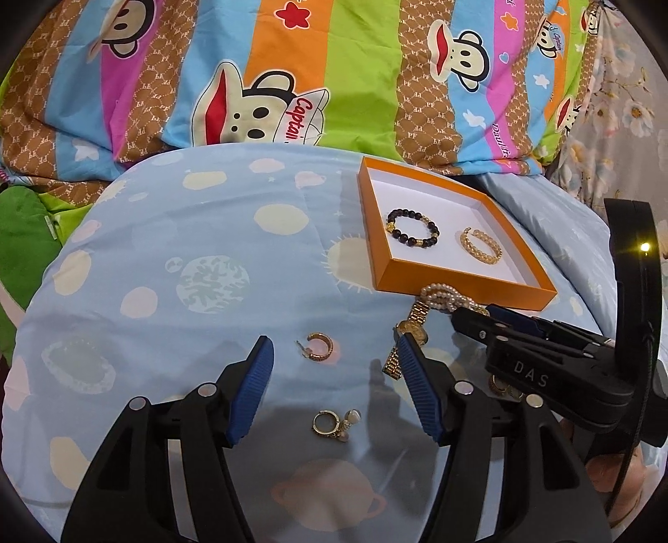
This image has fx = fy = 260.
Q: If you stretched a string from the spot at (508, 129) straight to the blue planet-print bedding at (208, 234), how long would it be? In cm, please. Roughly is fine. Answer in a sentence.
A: In the real scene, the spot at (508, 129) and the blue planet-print bedding at (208, 234) are separated by 75 cm, point to point.
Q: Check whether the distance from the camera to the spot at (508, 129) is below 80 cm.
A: Yes
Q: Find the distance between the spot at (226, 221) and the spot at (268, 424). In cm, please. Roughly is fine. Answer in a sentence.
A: The direct distance between the spot at (226, 221) and the spot at (268, 424) works out to 16 cm.
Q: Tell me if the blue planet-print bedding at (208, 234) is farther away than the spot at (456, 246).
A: No
